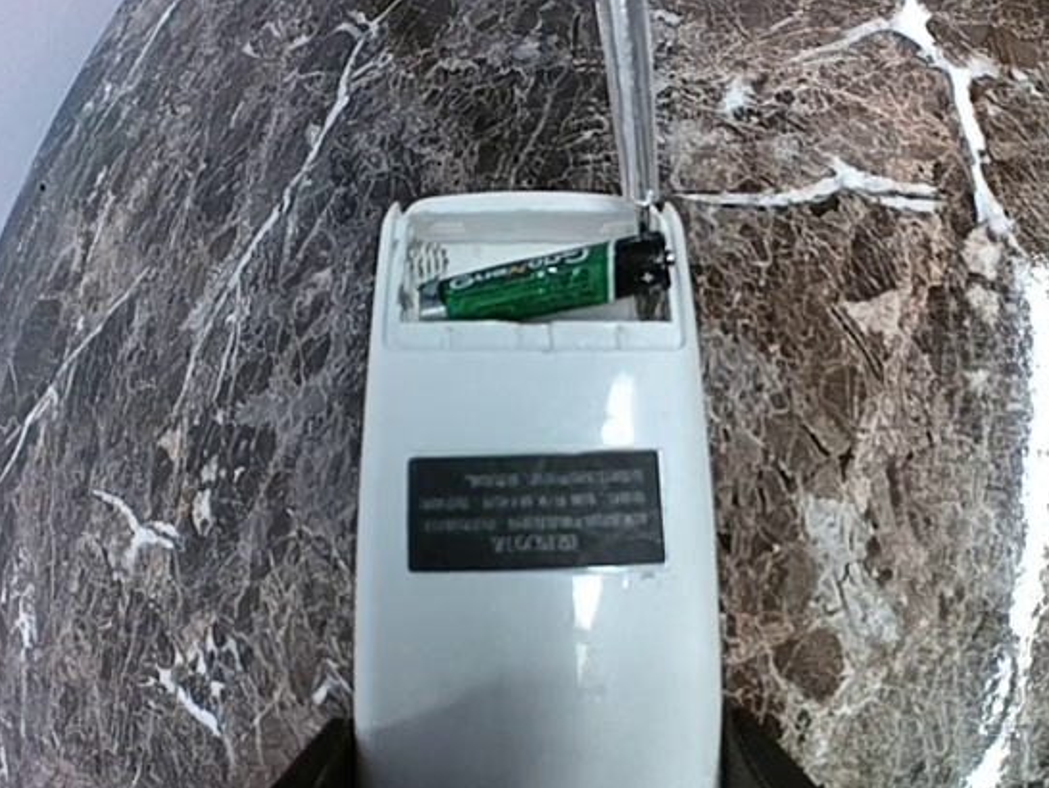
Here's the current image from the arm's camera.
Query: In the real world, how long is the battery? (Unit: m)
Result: 0.043 m.
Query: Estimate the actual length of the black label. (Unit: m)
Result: 0.036 m.
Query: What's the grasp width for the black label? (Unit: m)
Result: 0.016 m.
